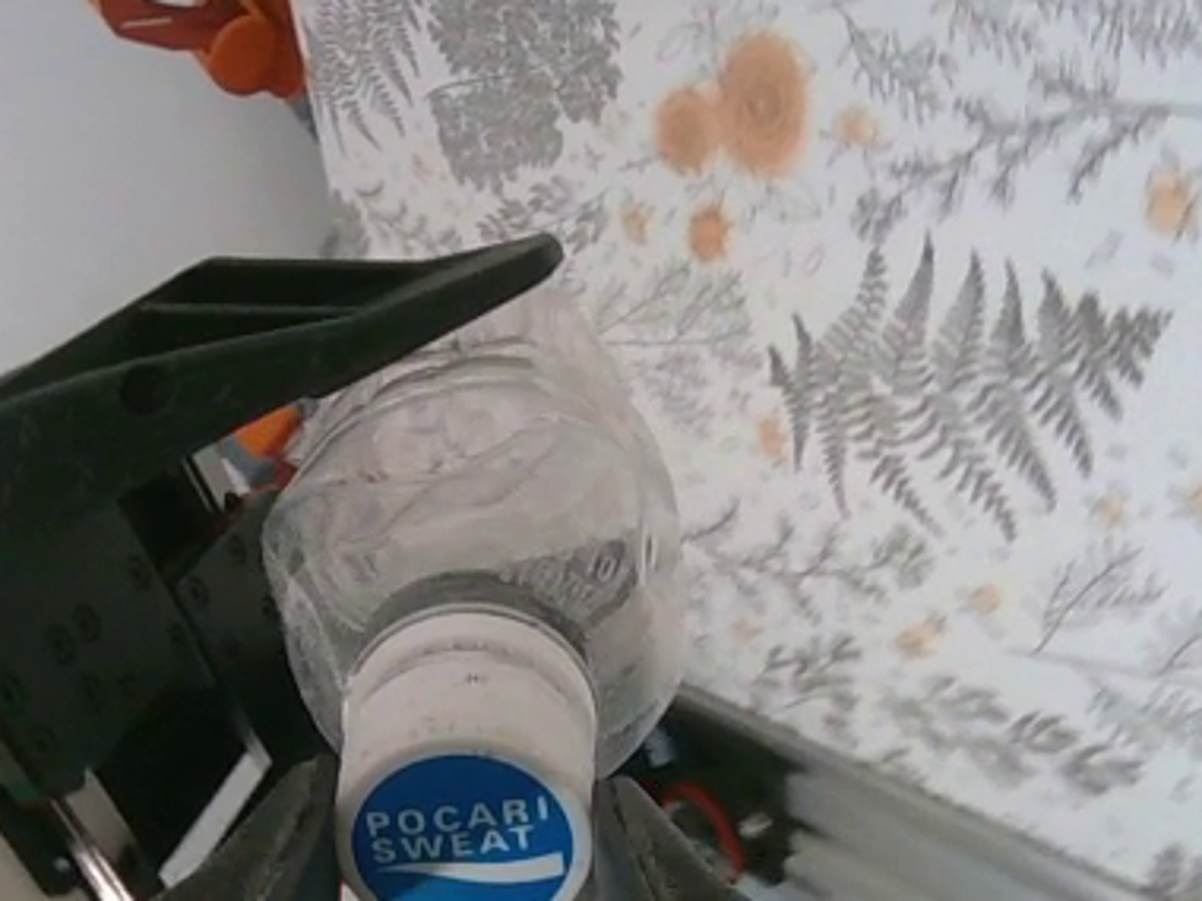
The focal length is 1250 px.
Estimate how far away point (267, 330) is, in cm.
22.5
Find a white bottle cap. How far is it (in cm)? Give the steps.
Location: (466, 776)
Edges: (340, 776), (593, 776)
Span in pixels = 593 - 340 = 253 px
True span ~ 2.7 cm
Distance = focal length * true span / span in pixels = 1250 * 2.7 / 253 = 13.3 cm
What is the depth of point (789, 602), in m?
0.51
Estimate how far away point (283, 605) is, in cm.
19.1
